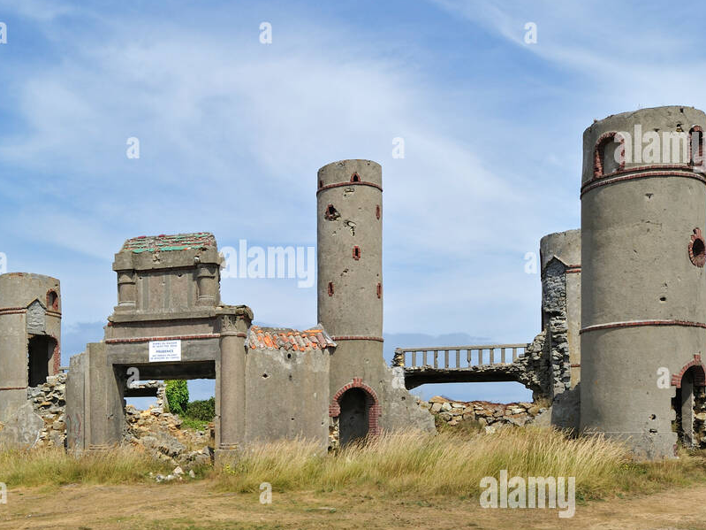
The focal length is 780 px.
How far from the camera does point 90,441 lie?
17.6 metres

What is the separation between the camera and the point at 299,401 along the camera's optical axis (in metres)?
18.9

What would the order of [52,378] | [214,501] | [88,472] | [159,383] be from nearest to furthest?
[214,501] → [88,472] → [52,378] → [159,383]

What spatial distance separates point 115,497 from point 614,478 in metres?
9.19

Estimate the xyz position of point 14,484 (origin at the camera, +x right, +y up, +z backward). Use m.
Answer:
(-7.16, -4.64, -15.77)

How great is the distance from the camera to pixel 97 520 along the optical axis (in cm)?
1148

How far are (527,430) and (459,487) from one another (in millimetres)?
5829

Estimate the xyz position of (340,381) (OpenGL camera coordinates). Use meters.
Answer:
(-0.36, -3.26, -21.86)

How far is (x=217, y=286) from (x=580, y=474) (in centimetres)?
856

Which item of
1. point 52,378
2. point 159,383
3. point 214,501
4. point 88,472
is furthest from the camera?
point 159,383

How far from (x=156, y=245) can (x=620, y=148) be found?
10.6 metres

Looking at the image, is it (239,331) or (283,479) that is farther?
(239,331)

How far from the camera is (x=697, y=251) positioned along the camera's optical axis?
60.0 ft

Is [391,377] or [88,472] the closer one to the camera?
[88,472]

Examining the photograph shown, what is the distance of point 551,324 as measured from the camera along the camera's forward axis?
28523 mm

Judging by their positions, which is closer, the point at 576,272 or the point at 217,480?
the point at 217,480

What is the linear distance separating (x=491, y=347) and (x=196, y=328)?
14.6 meters

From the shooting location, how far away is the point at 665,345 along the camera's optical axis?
17438mm

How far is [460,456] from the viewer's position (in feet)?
48.5

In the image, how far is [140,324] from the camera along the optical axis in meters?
17.8

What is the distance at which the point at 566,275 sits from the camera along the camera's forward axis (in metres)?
29.5

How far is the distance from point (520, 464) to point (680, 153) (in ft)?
26.5

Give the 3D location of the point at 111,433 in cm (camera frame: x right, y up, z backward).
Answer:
(-568, -396, -1785)
